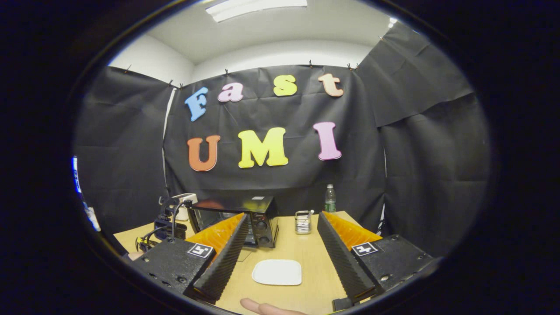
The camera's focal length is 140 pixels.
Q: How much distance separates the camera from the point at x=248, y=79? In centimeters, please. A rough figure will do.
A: 108 cm from the camera.
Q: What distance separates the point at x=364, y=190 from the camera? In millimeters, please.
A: Approximately 860 mm.
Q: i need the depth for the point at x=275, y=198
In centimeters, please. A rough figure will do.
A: Roughly 96 cm.
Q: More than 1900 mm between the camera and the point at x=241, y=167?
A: No
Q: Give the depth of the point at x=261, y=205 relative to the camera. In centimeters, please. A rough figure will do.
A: It's 50 cm away.
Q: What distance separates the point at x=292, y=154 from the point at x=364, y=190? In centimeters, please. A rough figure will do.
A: My estimate is 60 cm.
